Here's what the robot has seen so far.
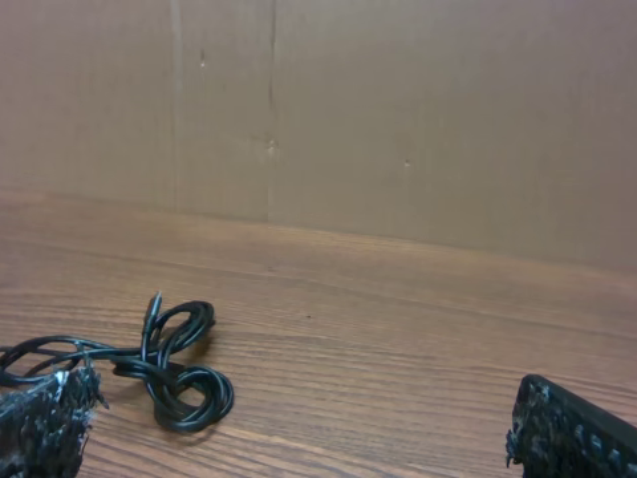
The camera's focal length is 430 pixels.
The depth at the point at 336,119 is 58 centimetres.
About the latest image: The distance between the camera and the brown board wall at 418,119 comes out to 57 centimetres.
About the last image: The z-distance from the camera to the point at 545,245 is 60 centimetres.
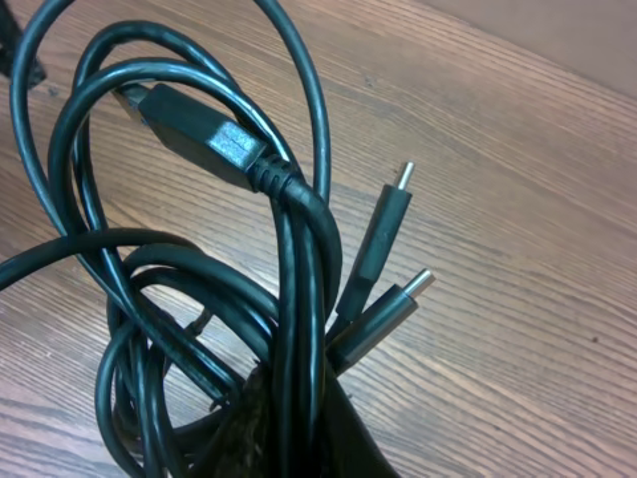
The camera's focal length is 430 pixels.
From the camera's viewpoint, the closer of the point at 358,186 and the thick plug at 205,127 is the thick plug at 205,127.
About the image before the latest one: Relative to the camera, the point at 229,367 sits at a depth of 37 centimetres.
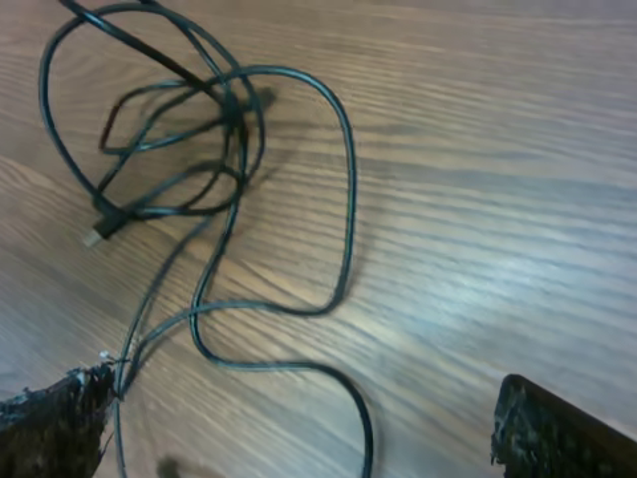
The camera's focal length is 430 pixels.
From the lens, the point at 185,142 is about 34 centimetres away.
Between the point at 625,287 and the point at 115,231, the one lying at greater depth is the point at 115,231.
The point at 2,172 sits 42 centimetres from the camera.
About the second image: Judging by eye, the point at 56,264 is 35 centimetres from the camera.
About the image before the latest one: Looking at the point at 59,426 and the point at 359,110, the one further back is the point at 359,110.
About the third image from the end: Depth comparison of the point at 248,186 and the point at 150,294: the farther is the point at 248,186.
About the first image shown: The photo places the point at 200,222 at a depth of 64 centimetres.
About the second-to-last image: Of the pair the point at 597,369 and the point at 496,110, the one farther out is the point at 496,110.
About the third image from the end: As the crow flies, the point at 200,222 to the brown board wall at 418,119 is 34 centimetres.
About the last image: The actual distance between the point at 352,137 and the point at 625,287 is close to 17 centimetres.
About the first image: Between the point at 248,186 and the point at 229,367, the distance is 33 centimetres.
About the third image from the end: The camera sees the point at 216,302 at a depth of 45 centimetres.
